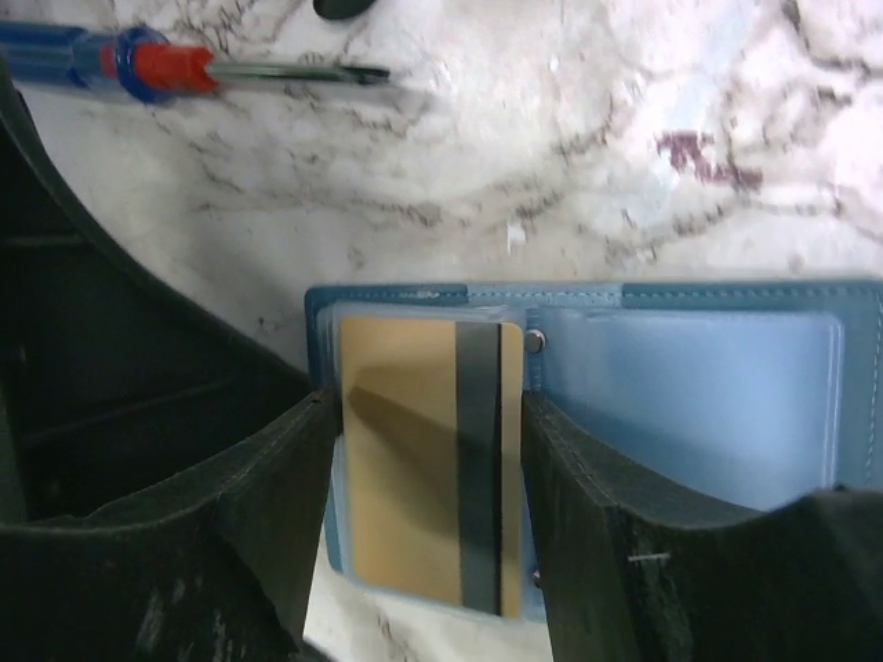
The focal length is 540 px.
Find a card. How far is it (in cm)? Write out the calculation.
Location: (407, 457)
Endpoints: (427, 598), (430, 318)
Size in pixels = √((430 − 427)² + (598 − 318)²) = 280 px
Real size ≈ 8.3 cm
Distance = focal length × real size ÷ size in pixels = 540 × 8.3 ÷ 280 = 16.0 cm
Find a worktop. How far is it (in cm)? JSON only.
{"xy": [552, 138], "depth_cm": 14.3}
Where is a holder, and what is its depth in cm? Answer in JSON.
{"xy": [718, 400], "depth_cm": 13.1}
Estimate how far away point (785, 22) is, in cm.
11.9
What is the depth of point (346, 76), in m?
0.14
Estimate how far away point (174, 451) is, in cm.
13.3
